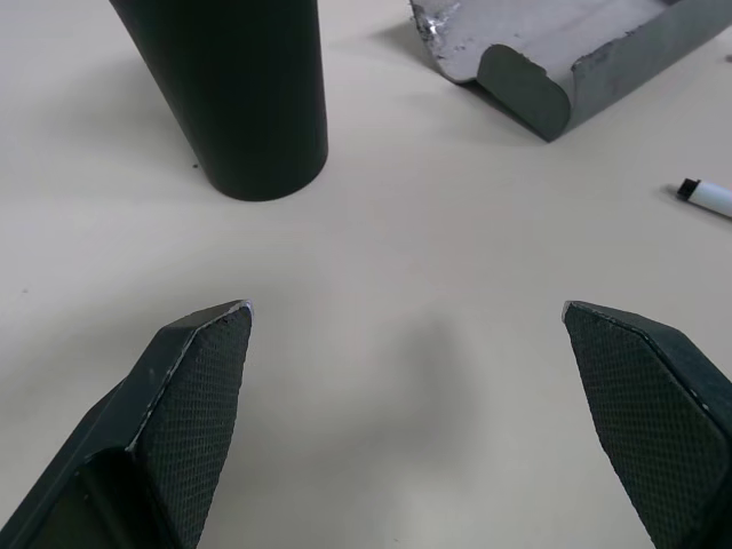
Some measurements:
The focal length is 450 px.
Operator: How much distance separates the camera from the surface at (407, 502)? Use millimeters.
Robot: Approximately 122 millimeters.
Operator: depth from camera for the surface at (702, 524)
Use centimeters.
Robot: The camera is 6.0 centimeters from the surface at (702, 524).
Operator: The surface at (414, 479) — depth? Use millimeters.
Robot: I'd estimate 125 millimeters.
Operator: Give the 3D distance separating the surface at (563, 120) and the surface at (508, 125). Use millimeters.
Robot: I'd say 25 millimeters.
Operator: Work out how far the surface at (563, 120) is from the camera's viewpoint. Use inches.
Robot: Depth: 8.2 inches.
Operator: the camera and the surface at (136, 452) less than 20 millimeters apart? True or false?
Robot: false
